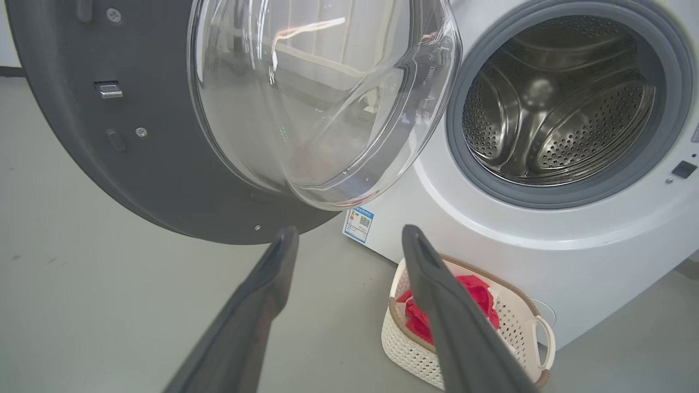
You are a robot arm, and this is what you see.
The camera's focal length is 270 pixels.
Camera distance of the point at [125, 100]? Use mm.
167 mm
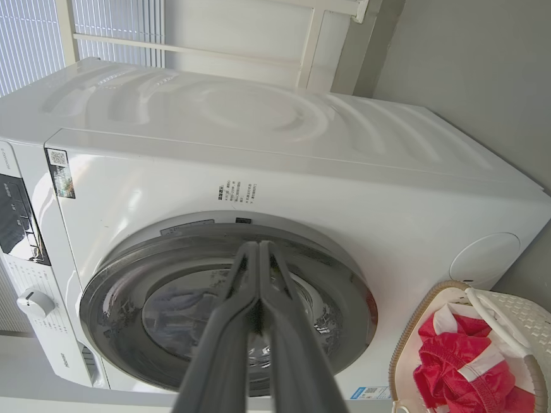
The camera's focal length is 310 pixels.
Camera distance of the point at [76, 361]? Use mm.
597 mm
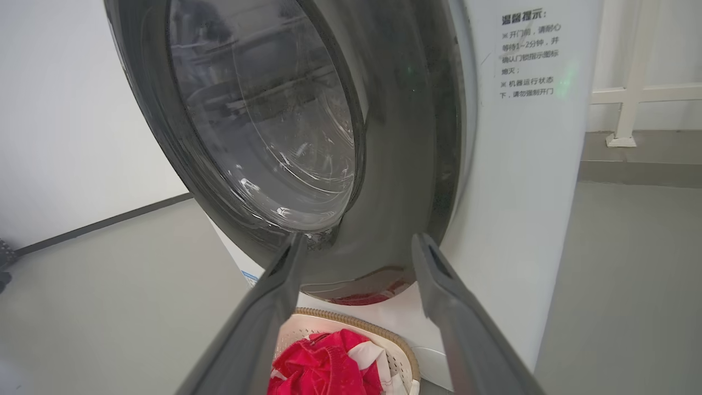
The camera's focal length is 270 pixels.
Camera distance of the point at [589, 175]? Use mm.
765 mm
